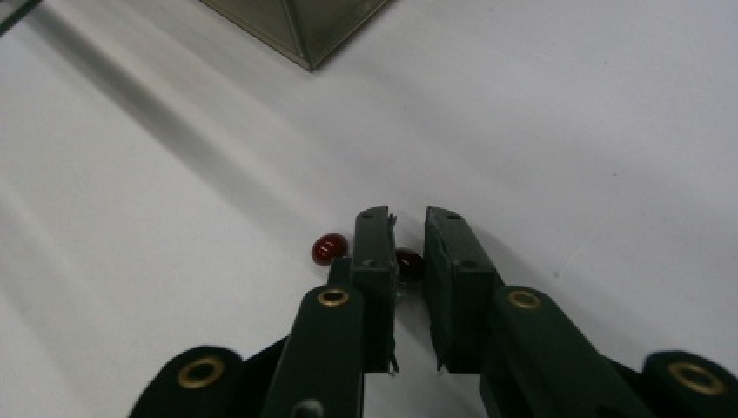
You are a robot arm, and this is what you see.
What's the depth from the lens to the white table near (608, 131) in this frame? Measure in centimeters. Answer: That's 12.4 centimeters.
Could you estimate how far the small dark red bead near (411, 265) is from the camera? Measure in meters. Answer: It's 0.092 meters away.
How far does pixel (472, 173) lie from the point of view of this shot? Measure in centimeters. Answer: Approximately 12.3 centimeters.
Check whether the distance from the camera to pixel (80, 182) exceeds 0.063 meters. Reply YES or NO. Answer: YES
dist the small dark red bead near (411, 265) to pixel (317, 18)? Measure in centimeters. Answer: About 8.9 centimeters.
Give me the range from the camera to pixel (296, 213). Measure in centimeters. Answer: Roughly 12.2 centimeters from the viewpoint.
